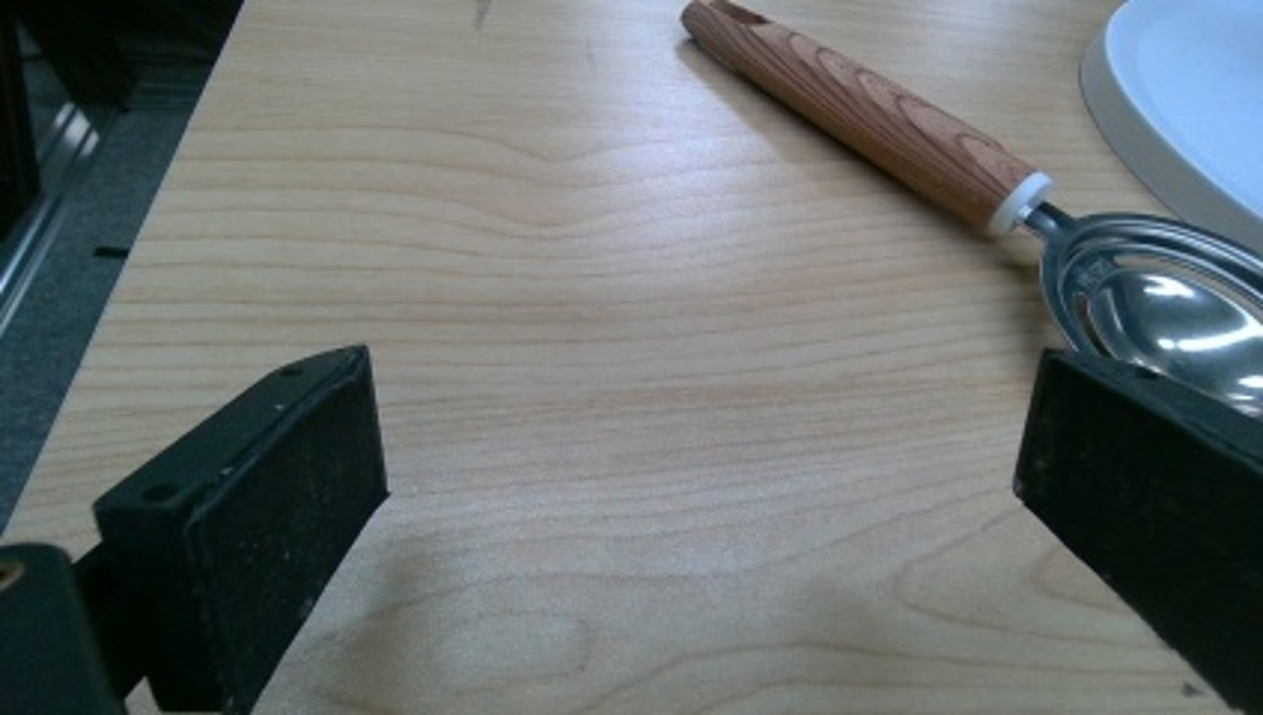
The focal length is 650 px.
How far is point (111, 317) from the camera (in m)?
0.128
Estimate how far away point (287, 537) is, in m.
0.066
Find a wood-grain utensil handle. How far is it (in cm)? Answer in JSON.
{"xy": [907, 135], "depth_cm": 16.8}
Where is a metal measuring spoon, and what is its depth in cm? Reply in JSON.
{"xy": [1151, 281], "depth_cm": 15.2}
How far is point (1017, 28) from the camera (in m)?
0.250
